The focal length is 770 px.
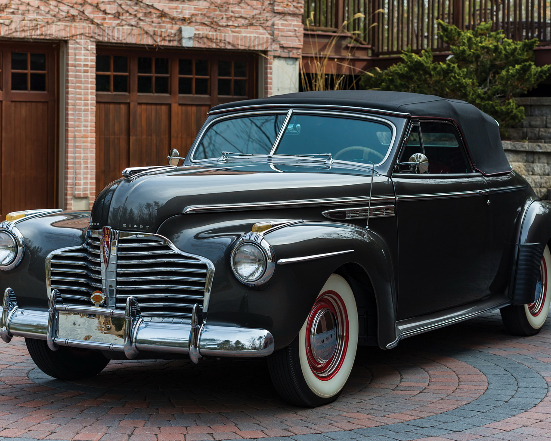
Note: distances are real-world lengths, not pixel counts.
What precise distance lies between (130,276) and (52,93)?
28.7 feet

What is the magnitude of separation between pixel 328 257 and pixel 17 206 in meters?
8.91

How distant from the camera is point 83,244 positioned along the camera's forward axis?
427 centimetres

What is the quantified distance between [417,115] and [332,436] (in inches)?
97.0

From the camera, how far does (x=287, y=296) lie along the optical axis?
3910 mm

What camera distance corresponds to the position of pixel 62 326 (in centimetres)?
417

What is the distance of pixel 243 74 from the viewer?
44.2ft

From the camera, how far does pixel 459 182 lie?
5.57 meters

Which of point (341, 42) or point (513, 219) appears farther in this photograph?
point (341, 42)

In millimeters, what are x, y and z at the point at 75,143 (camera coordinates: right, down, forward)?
(-3084, -1192, 11836)

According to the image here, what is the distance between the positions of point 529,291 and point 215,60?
8322mm

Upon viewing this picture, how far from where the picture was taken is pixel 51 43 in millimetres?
11875

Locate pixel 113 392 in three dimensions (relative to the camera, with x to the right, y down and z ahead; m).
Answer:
(-0.98, 1.04, 4.65)

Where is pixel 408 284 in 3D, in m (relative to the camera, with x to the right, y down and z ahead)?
(0.86, 0.41, 4.97)

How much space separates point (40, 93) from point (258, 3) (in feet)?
13.0

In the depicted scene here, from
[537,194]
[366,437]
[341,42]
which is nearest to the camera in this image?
[366,437]

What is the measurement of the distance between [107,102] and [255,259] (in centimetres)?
908

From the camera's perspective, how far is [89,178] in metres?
12.0

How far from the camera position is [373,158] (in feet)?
16.8

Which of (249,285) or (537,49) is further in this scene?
(537,49)

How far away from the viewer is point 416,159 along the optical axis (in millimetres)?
5035

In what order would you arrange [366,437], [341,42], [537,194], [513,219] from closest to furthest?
[366,437]
[513,219]
[537,194]
[341,42]

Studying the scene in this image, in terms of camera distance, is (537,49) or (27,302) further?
(537,49)
